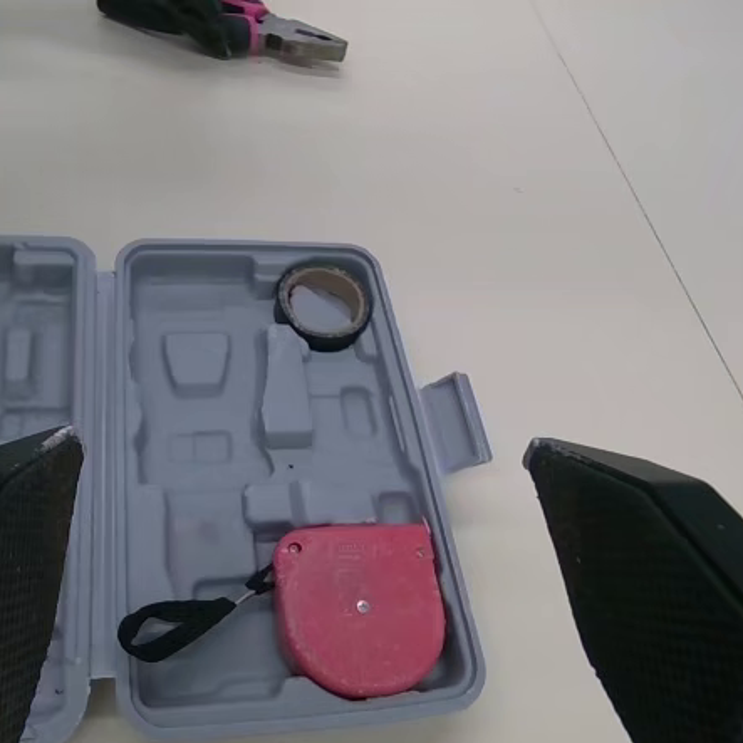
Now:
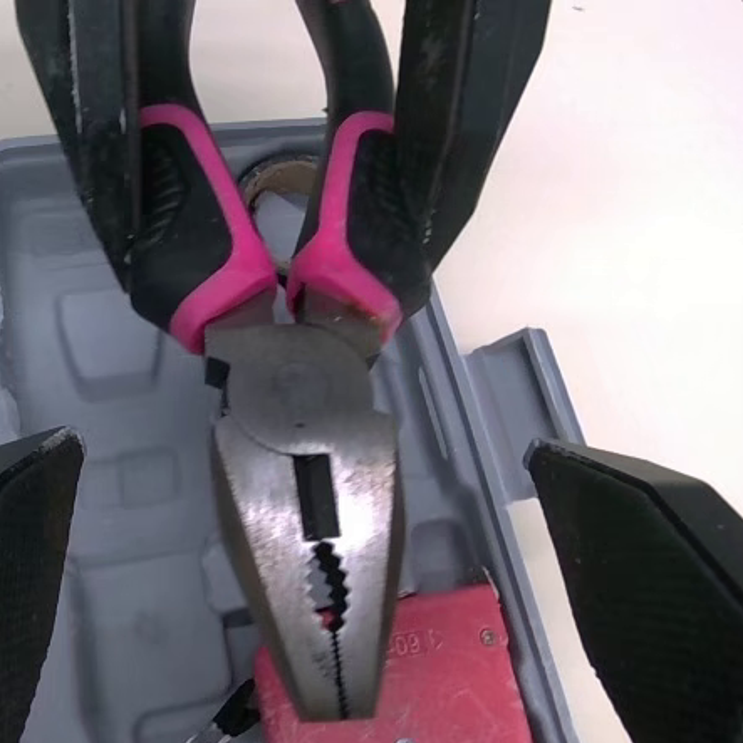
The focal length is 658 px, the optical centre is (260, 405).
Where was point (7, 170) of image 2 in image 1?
[142, 256]
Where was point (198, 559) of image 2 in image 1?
[240, 494]
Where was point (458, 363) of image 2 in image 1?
[414, 394]
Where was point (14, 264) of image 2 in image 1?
[138, 313]
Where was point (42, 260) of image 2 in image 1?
[156, 313]
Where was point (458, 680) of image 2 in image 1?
[399, 573]
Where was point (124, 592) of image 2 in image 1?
[194, 508]
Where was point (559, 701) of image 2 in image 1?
[465, 599]
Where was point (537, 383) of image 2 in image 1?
[460, 405]
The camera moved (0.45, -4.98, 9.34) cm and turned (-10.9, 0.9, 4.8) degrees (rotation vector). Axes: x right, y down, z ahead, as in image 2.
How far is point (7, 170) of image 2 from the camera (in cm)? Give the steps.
Same point in image 1: (142, 256)
Lens distortion: small
With the camera's turn undone = (142, 256) rotated by (10.9, -0.9, -4.8) degrees = (105, 128)
Disparity in x = 105 - 7 = 98 px
Pixels from centre = 105 - 260 = -155 px
Depth = (focal length * move right - pixels from centre * move ahead) / disparity = (658 * 0.45 - (-155) * 9.34) / 98 = (296.1 - (-1447.7)) / 98 = 1743.8 / 98 = 17.8 cm
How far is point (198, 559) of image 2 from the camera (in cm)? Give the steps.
Same point in image 1: (240, 494)
Lens distortion: small
With the camera's turn undone = (240, 494) rotated by (10.9, -0.9, -4.8) degrees = (232, 370)
Disparity in y = 370 - 559 = -189 px
Pixels from centre = 370 - 405 = -35 px
Depth = (focal length * move down - pixels from centre * move ahead) / disparity = (658 * (-4.98) - (-35) * 9.34) / (-189) = (-3276.84 - (-326.9)) / (-189) = -2949.94 / (-189) = 15.6 cm
